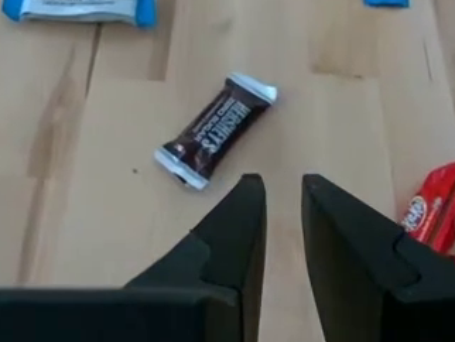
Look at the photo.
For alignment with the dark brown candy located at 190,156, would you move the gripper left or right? Left
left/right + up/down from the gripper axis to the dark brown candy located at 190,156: Left by 3.8 centimeters; down by 4.8 centimeters
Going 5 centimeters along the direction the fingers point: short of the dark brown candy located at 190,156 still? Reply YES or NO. YES
